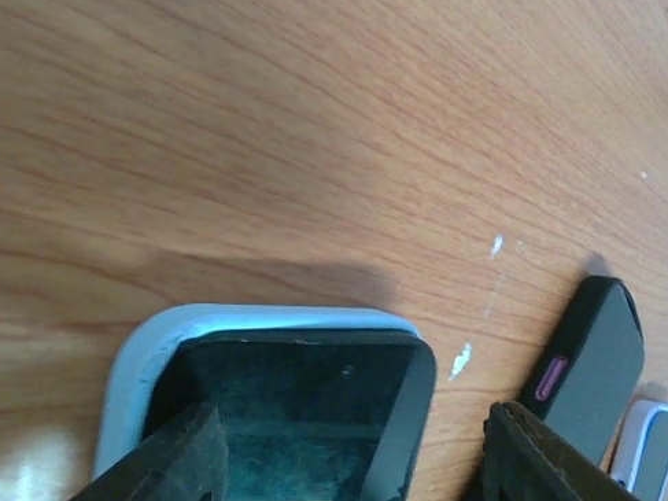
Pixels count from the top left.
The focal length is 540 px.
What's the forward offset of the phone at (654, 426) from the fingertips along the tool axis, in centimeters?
15.1 cm

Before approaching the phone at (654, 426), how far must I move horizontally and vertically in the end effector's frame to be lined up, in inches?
6.5 in to the right, 5.6 in down

